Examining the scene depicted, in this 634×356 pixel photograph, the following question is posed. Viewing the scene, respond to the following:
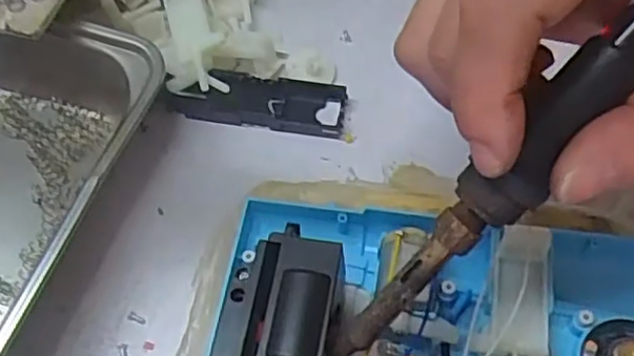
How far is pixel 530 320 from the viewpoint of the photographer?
0.723 feet

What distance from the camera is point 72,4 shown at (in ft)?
1.084

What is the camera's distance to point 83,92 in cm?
30.4

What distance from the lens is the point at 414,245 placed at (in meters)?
0.227

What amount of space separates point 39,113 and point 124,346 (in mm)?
119

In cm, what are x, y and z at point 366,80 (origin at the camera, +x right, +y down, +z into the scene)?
(2.3, -4.6, 32.0)

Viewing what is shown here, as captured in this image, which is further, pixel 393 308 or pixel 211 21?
pixel 211 21

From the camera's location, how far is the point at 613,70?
172 millimetres

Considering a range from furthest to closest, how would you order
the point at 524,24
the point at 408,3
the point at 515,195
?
the point at 408,3 → the point at 515,195 → the point at 524,24

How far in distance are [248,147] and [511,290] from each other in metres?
0.132

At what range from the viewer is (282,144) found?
30.6 cm

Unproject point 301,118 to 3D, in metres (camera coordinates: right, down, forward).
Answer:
(-0.007, -0.028, 0.313)

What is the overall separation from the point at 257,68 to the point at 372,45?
0.060 m

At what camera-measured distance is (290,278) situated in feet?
0.666

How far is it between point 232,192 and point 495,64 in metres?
0.161

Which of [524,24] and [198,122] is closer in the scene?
[524,24]

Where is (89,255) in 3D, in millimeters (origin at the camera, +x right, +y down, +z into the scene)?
(-94, 32, 278)

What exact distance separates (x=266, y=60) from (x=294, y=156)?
0.047 m

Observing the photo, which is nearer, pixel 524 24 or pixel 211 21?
pixel 524 24

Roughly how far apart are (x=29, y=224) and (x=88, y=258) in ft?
0.095

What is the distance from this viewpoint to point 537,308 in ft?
0.724

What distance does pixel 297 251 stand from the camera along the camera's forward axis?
223 millimetres

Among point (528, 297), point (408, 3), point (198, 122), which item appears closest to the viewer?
point (528, 297)
